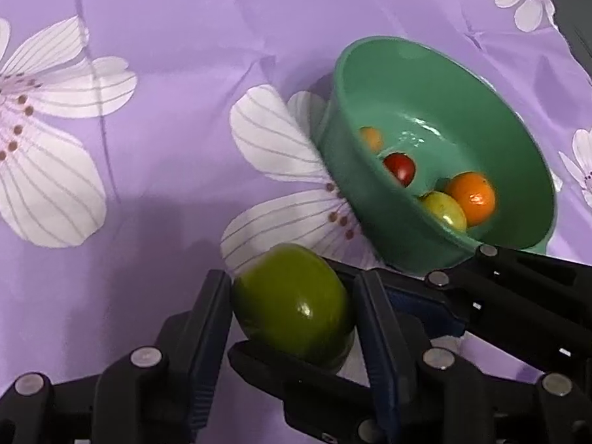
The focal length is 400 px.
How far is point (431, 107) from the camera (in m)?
0.36
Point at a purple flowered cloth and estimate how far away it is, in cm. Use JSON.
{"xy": [65, 14], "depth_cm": 28.9}
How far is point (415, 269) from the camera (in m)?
0.25
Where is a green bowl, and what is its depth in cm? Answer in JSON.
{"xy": [439, 114], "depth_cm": 36.7}
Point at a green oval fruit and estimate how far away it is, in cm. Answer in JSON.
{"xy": [290, 301], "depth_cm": 10.7}
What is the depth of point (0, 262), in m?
0.17
